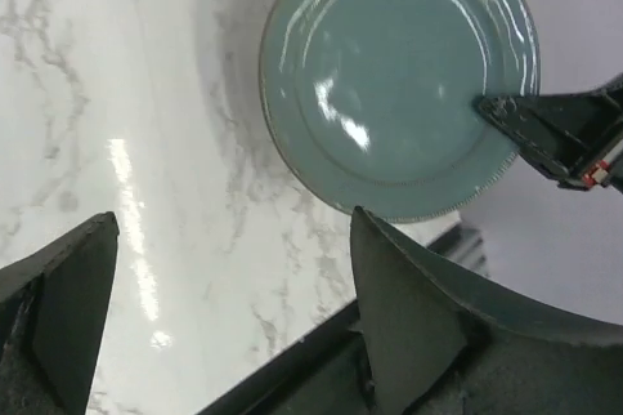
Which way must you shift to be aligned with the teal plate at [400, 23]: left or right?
right
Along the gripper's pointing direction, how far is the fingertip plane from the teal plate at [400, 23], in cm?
24.1 cm
